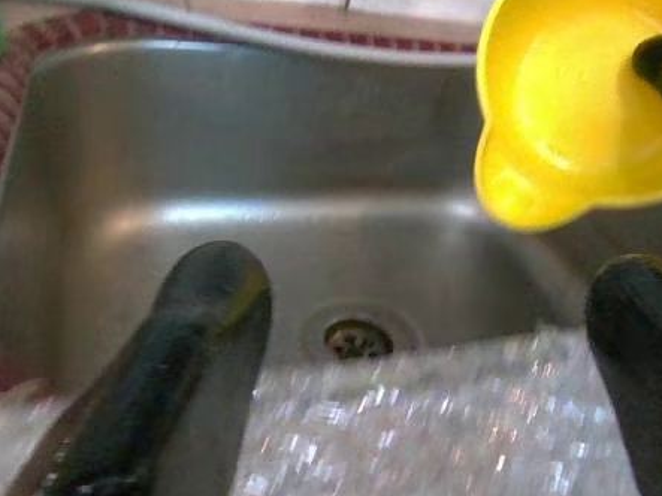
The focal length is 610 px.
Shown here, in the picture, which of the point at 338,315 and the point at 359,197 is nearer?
the point at 338,315

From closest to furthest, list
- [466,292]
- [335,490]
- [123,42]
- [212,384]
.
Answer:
[212,384]
[335,490]
[123,42]
[466,292]

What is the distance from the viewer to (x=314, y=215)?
50.4cm

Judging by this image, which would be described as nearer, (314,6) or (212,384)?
(212,384)

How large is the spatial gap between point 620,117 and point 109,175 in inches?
12.66

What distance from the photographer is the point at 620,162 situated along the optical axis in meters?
0.248

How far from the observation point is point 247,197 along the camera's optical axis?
48.5 cm

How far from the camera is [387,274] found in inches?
18.82

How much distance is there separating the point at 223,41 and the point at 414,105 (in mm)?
154

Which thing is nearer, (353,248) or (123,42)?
(123,42)

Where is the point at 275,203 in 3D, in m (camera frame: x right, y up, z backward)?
(-0.045, 0.036, -0.494)

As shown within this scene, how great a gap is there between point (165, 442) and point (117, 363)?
14mm

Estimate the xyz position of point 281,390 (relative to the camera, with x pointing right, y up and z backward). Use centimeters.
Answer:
(-1.2, -3.4, -14.5)

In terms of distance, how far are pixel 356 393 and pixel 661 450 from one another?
0.081 metres

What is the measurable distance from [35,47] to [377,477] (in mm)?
327

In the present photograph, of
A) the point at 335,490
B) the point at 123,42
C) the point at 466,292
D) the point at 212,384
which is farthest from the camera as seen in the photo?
the point at 466,292

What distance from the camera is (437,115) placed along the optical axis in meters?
0.488

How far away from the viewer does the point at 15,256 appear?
0.254m

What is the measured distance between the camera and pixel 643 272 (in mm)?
90

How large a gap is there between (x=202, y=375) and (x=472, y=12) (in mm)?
544

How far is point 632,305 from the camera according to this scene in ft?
0.280

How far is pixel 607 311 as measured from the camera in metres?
0.094

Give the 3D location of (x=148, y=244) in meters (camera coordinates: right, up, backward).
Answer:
(-0.131, 0.003, -0.444)
